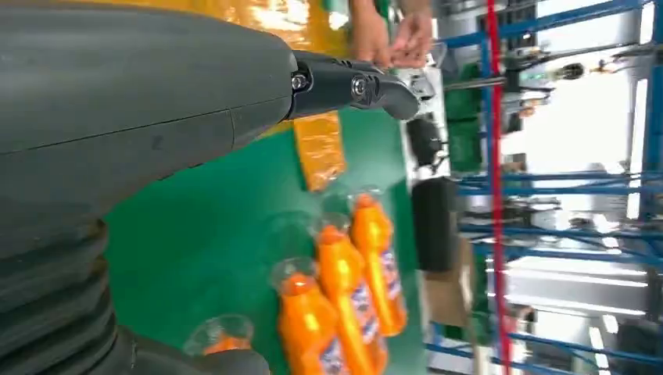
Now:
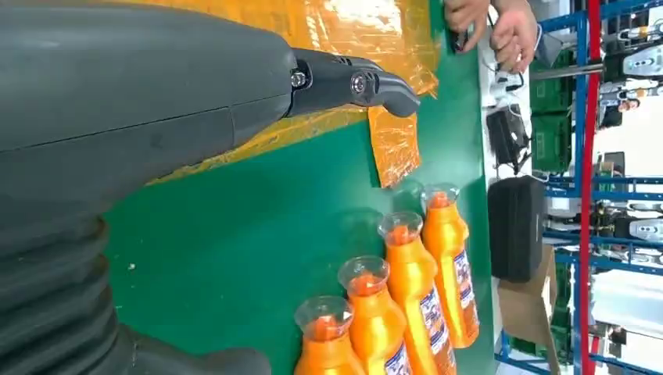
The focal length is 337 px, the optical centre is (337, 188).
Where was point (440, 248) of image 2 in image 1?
[367, 245]
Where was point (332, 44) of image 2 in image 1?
hidden
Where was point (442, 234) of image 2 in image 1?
[369, 233]
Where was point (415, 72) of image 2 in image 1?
hidden
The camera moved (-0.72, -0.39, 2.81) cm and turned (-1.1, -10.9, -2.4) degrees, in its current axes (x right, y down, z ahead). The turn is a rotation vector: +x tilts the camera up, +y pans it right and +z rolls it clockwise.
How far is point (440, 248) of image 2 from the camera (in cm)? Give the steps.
Same point in image 1: (367, 245)
Lens distortion: small
Without the rotation = (367, 245) rotated by (1.1, 10.9, 2.4) degrees = (431, 243)
Parallax in x = 431 - 440 = -9 px, too small to triangulate
Depth ≈ 51.1 cm
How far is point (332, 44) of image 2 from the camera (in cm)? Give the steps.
Same point in image 1: hidden, so can't triangulate
Depth ≈ 39.7 cm
